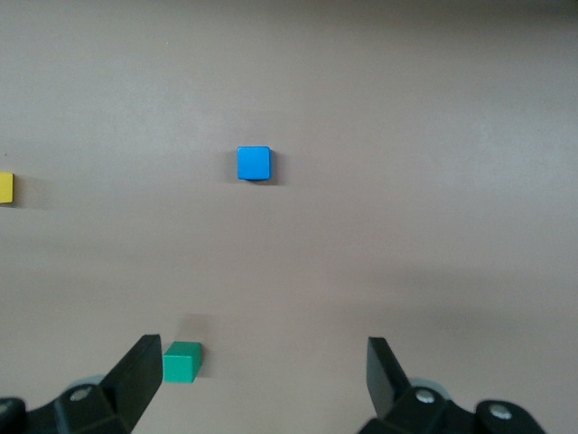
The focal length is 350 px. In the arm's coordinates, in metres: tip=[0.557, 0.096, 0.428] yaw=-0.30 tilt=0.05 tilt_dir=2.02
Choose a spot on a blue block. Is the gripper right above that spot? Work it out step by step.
Blue block: at (254, 158)
Where the gripper would land: (290, 233)
Offset right in the image ≈ -0.053 m
Offset up in the image ≈ 0.121 m
Image right, in the arm's axes = (cos(yaw), sin(yaw)) = (cos(-0.30), sin(-0.30)) = (0.955, -0.296)
Image up, in the arm's axes = (-sin(yaw), cos(yaw)) = (0.296, 0.955)
Move = offset right * image right + offset up * image up = -0.053 * (0.955, -0.296) + 0.121 * (0.296, 0.955) = (-0.015, 0.131) m
Target = tip + move = (0.557, 0.096) + (-0.015, 0.131) = (0.542, 0.227) m
Length of the move = sqrt((-0.015)^2 + 0.131^2) = 0.132 m
Lined up (within 0.02 m)? 0.132 >= 0.02, so no
